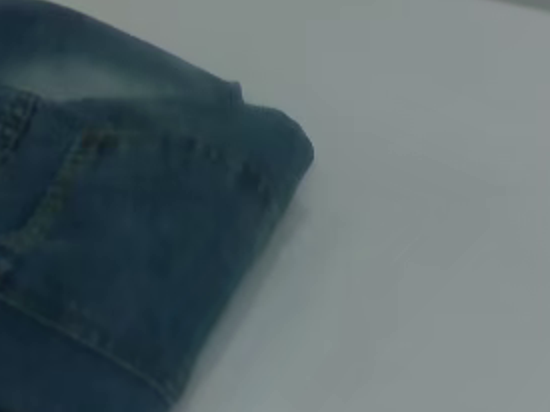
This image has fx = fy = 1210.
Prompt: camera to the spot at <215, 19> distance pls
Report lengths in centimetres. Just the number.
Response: 72.9

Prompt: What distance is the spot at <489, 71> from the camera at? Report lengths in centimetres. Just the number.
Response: 70.3

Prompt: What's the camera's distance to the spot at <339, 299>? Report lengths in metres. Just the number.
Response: 0.568

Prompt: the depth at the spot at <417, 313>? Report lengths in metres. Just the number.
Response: 0.565

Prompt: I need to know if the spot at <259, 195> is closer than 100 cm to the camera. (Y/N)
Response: Y

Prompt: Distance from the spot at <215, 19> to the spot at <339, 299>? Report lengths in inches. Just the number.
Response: 9.1

